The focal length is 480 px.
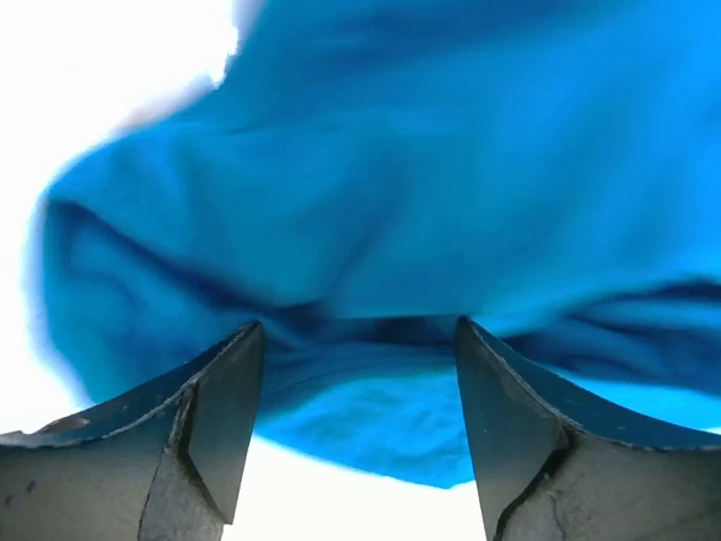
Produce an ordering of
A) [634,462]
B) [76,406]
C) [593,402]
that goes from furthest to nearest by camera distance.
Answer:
1. [76,406]
2. [593,402]
3. [634,462]

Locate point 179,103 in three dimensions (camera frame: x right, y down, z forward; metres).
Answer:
(-0.056, -0.052, 0.150)

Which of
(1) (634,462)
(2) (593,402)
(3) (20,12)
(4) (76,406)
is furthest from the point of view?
(4) (76,406)

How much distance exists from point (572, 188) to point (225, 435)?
0.386 ft

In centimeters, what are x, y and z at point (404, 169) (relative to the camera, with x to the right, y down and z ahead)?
(1.3, -3.0, 14.4)

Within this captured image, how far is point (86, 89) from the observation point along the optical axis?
146 mm

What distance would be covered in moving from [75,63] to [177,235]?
5.9cm

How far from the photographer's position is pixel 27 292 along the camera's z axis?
17.7cm

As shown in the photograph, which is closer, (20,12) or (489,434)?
(489,434)

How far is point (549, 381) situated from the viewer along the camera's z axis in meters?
0.099

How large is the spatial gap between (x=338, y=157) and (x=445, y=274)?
49 millimetres

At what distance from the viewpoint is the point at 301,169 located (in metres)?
0.142

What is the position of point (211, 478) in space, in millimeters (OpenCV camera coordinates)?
(-32, 44, 101)

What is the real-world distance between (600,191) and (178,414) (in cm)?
12.8

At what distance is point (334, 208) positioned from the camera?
14.6 centimetres

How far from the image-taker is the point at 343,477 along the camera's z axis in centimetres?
23.9

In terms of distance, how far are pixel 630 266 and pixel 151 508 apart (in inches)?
5.57

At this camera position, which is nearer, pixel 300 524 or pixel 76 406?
pixel 76 406

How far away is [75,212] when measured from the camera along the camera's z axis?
0.151 meters

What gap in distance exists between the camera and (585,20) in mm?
127

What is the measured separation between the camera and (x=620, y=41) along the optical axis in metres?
0.130

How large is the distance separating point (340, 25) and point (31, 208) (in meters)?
0.120
